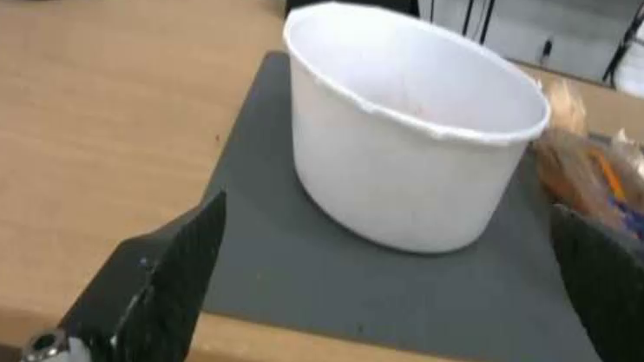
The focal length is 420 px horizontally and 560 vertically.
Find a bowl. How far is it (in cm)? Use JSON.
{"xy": [410, 133], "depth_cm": 27.5}
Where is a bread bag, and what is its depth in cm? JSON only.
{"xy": [605, 174], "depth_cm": 44.3}
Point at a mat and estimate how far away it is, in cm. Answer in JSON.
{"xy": [423, 296], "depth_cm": 30.9}
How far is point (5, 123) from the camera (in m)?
0.35
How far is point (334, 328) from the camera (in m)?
0.27
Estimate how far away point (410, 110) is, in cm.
46.2
